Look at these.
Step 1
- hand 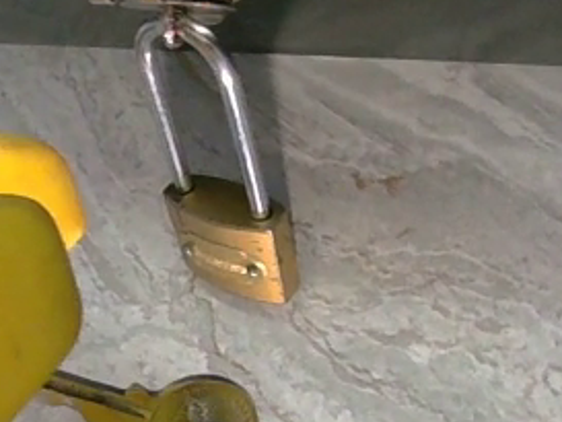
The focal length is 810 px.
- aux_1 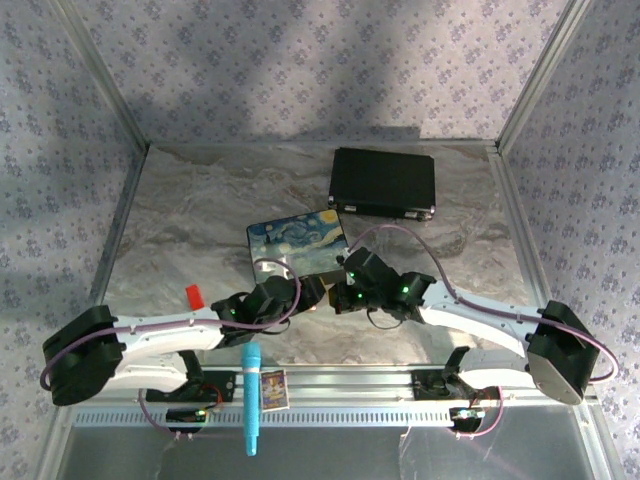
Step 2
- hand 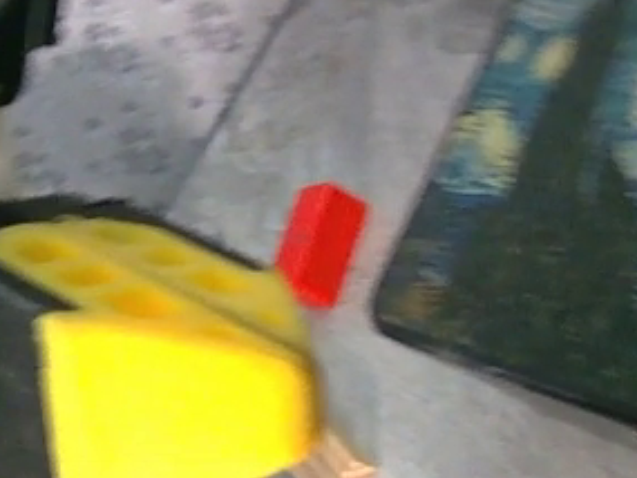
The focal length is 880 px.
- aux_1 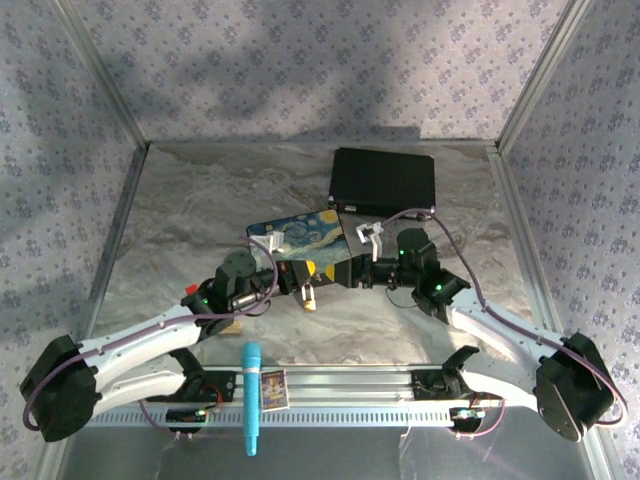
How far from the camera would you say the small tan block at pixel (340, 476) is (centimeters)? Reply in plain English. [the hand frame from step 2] From the lens, the small tan block at pixel (340, 476) is about 37.5 centimeters away.
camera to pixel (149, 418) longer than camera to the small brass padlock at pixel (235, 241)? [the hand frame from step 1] nope
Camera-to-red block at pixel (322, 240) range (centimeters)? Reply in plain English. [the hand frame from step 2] The red block at pixel (322, 240) sits 46.0 centimeters from the camera.
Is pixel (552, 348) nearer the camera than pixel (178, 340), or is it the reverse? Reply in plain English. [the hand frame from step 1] Looking at pixel (552, 348) and pixel (178, 340), what sits nearer the lens is pixel (552, 348).
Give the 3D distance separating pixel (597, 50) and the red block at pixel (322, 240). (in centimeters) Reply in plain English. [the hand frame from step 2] The Euclidean distance from pixel (597, 50) to the red block at pixel (322, 240) measures 21.7 centimeters.
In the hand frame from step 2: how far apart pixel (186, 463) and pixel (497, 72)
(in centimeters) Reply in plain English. Measured point to point, pixel (186, 463) and pixel (497, 72) are 21.3 centimeters apart.
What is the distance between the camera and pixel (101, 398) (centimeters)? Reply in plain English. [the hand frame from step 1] From the lens, pixel (101, 398) is about 9.3 centimeters away.
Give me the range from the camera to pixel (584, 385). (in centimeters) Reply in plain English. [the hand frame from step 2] Pixel (584, 385) sits 21.4 centimeters from the camera.
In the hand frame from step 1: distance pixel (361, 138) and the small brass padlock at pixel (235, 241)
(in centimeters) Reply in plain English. The real-world distance between pixel (361, 138) and the small brass padlock at pixel (235, 241) is approximately 3.9 centimeters.
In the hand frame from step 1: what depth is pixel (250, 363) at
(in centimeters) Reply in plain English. The estimated depth of pixel (250, 363) from the camera is 20.0 centimeters.
